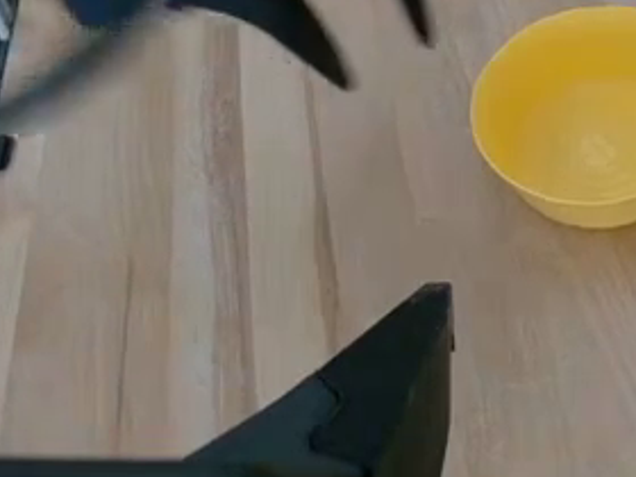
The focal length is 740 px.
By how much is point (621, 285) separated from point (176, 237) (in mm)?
249

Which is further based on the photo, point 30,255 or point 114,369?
point 30,255

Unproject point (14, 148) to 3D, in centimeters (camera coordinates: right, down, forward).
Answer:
(-19.6, -6.1, 53.8)

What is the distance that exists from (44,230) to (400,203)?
0.225 metres

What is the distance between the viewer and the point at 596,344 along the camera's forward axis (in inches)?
12.44

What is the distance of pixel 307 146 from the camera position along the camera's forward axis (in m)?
0.440

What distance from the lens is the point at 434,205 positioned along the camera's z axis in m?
0.386

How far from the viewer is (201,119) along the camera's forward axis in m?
0.486

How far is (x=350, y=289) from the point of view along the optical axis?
381 millimetres

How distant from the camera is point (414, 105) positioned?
425 millimetres

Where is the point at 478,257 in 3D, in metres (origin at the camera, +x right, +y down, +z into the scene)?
(0.080, 0.010, 0.361)

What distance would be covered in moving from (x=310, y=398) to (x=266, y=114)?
1.331 feet

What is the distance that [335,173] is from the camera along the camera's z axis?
42.3 centimetres

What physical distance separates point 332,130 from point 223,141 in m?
0.071

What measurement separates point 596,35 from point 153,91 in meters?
0.295

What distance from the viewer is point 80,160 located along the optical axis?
50.8 centimetres

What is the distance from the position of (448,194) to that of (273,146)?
11.8cm

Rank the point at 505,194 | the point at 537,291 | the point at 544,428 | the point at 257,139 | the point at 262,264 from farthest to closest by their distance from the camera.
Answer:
1. the point at 257,139
2. the point at 262,264
3. the point at 505,194
4. the point at 537,291
5. the point at 544,428

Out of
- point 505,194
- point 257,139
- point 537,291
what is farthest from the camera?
point 257,139

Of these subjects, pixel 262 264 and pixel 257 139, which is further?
pixel 257 139

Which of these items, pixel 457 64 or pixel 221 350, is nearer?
pixel 221 350

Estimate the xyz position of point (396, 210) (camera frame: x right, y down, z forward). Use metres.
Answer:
(0.042, -0.015, 0.394)

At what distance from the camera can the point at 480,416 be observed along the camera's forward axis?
12.69 inches
